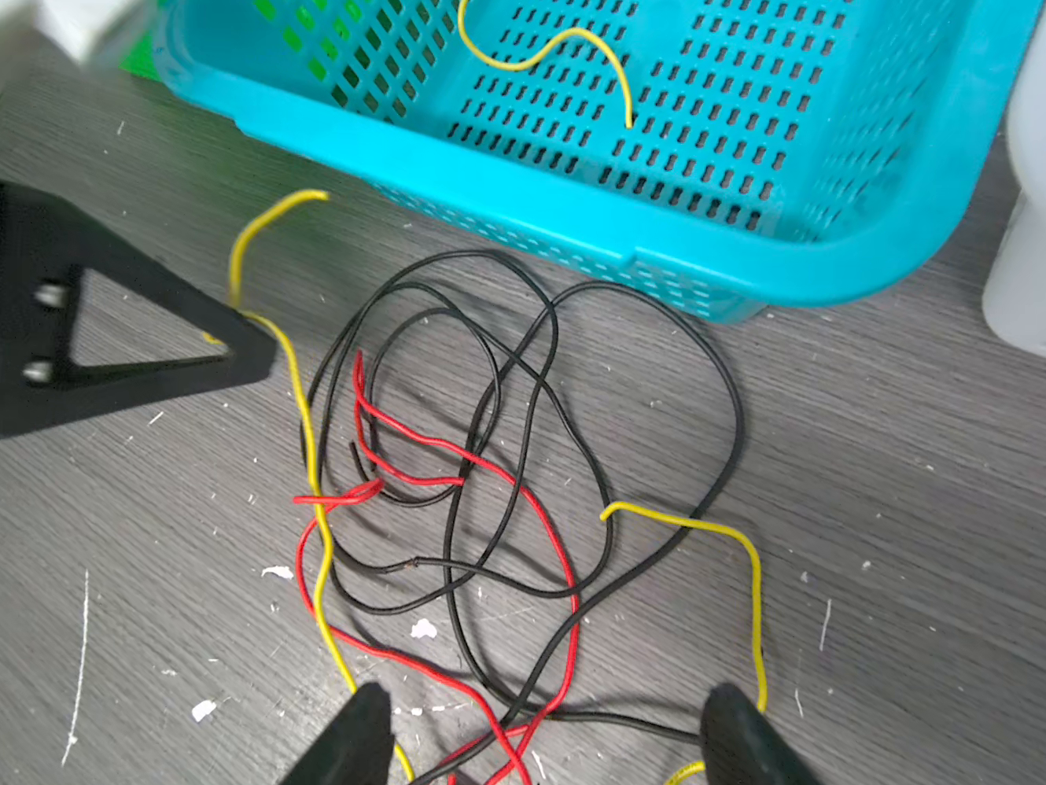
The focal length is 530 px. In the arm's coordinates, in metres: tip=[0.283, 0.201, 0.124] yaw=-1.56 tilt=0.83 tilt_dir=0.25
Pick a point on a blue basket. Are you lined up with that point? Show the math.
Blue basket: at (822, 55)
Going straight down, the gripper lands at: (630, 656)
Offset right in the image: about 0.096 m
Offset up in the image: about 0.236 m
Image right, in the arm's axes = (cos(yaw), sin(yaw)) = (cos(-1.56), sin(-1.56)) = (0.011, -1.000)
Image up, in the arm's axes = (-sin(yaw), cos(yaw)) = (1.000, 0.011)
Move = offset right * image right + offset up * image up = 0.096 * (0.011, -1.000) + 0.236 * (1.000, 0.011) = (0.237, -0.093) m
New position = tip + move = (0.283, 0.201) + (0.237, -0.093) = (0.520, 0.108) m
Length of the move = sqrt(0.237^2 + (-0.093)^2) = 0.255 m
Lined up (within 0.02 m)? 0.255 >= 0.02, so no
